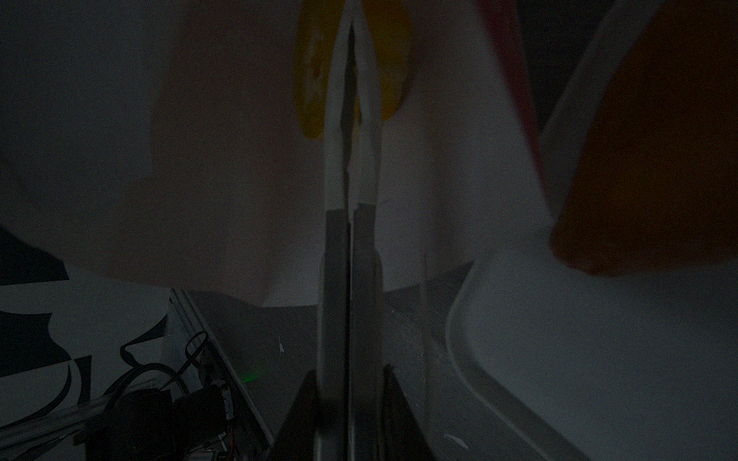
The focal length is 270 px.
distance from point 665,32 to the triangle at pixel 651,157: 4.3 cm.
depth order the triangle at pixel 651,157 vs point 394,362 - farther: Point 394,362.
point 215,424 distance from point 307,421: 38.1 cm.
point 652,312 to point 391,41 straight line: 16.8 cm.
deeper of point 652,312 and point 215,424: Point 215,424.
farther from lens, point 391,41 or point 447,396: Point 447,396.
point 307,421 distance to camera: 6.8 cm.
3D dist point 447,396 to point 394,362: 4.3 cm.
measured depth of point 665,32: 10.6 cm.
